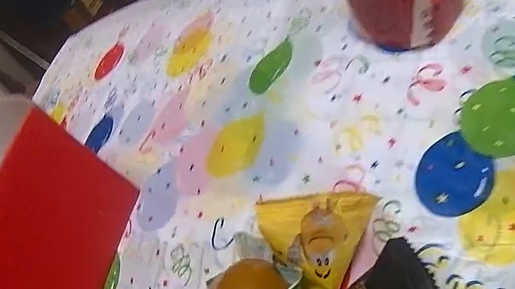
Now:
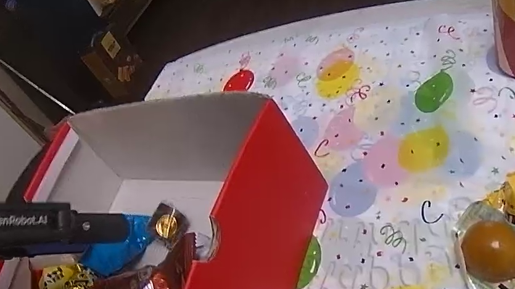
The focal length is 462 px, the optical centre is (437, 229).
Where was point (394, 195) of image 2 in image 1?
[191, 208]
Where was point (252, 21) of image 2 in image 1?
out of view
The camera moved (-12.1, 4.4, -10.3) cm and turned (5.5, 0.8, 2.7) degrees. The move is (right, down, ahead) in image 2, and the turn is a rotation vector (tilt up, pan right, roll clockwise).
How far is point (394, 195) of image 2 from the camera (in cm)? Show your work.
Same point in image 1: (191, 208)
Lens distortion: too large to triangulate
Depth by eye ≈ 35.6 cm
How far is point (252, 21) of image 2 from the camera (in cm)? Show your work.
Same point in image 1: out of view, so can't triangulate
Depth by eye ≈ 190.1 cm
